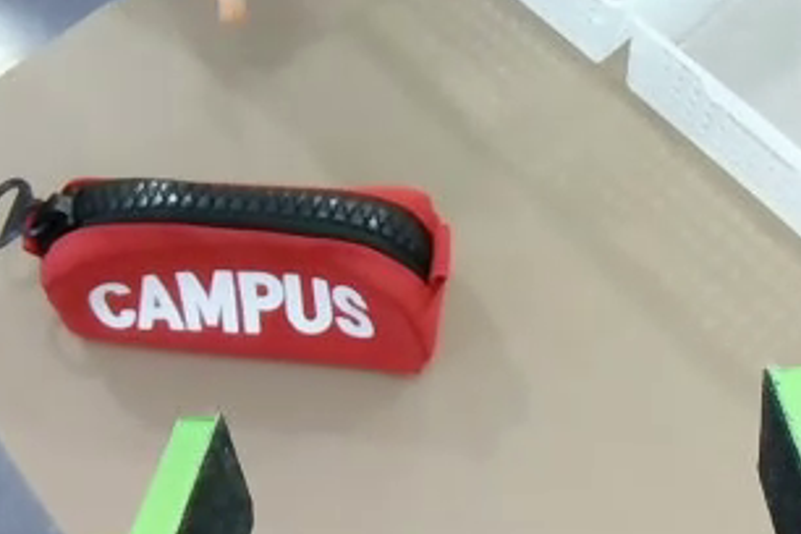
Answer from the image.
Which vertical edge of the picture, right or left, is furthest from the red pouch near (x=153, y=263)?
right
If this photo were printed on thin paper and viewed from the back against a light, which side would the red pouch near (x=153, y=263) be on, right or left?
right
